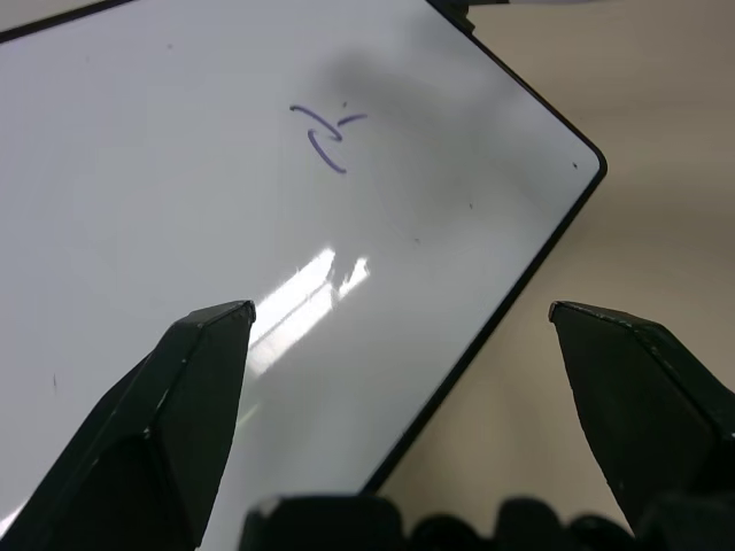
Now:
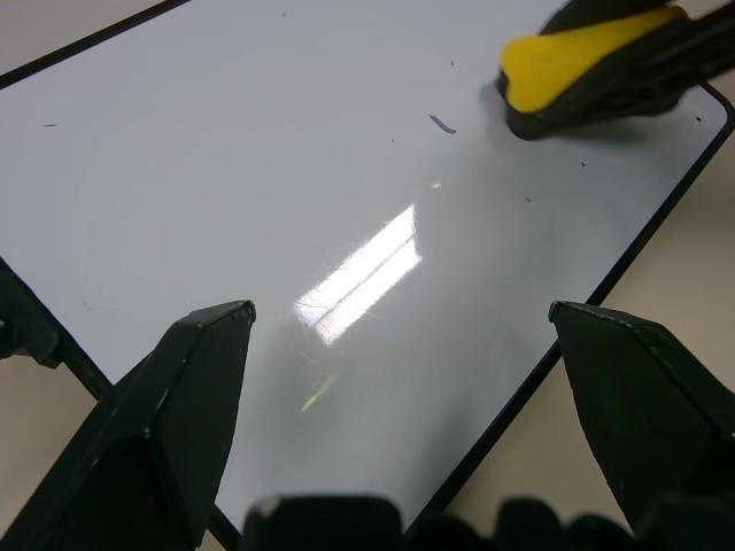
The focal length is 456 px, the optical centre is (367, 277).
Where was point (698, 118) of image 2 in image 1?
[575, 165]
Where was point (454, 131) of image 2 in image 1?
[346, 170]
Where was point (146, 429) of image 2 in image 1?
on the gripper
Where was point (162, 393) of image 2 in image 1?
on the gripper
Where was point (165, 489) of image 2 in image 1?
on the gripper
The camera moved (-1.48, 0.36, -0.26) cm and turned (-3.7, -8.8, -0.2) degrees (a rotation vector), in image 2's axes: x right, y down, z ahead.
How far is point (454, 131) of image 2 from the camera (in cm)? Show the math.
In image 1: (346, 170)
Lens distortion: small
Corrected for the turn = (346, 170) rotated by (3.7, 8.8, 0.2) degrees = (417, 138)
Disparity in x = 417 − 454 = -37 px
Pixels from centre = 417 − 367 = 50 px
Depth = (focal length × move right − pixels from centre × move ahead) / disparity = (456 × (-1.48) − 50 × (-0.26)) / (-37) = (-674.88 − (-13)) / (-37) = -661.88 / (-37) = 17.9 cm
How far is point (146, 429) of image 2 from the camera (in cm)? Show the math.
In image 1: it moves with the camera, so can't triangulate
Estimated depth ≈ 5.8 cm
